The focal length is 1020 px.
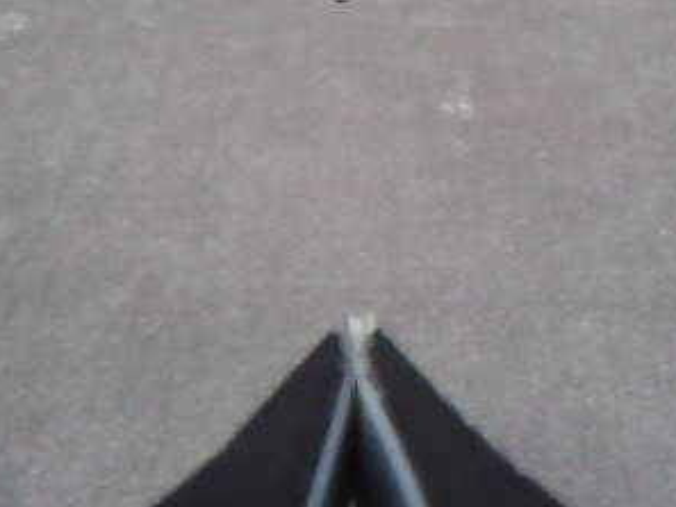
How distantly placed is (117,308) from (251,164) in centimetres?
8.6

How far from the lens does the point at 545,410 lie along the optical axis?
0.941 feet

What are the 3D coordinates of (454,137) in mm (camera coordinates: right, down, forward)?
(45, -45, 392)

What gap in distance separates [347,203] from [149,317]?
0.084 meters

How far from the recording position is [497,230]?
348 mm

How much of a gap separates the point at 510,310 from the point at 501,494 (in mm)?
231

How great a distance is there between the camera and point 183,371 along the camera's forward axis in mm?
291

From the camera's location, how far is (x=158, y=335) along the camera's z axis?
0.301 m

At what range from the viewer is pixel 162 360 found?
0.294 metres

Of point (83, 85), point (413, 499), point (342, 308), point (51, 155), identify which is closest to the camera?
point (413, 499)

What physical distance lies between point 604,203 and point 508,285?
6.1cm

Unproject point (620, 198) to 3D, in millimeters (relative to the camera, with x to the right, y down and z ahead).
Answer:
(101, -20, 366)

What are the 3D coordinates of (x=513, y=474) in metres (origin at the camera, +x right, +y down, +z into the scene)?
(0.016, 0.020, 0.094)

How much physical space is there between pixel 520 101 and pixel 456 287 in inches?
4.86

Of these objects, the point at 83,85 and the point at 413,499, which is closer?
the point at 413,499

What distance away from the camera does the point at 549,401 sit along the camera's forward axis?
0.951ft

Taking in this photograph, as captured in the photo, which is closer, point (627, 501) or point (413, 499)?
point (413, 499)

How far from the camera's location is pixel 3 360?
0.955 feet

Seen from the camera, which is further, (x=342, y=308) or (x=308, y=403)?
(x=342, y=308)

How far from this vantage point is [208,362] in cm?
29.4

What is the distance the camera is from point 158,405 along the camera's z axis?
0.281 m

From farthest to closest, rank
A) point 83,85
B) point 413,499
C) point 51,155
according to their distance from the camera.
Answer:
point 83,85 > point 51,155 > point 413,499

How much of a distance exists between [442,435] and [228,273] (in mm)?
228
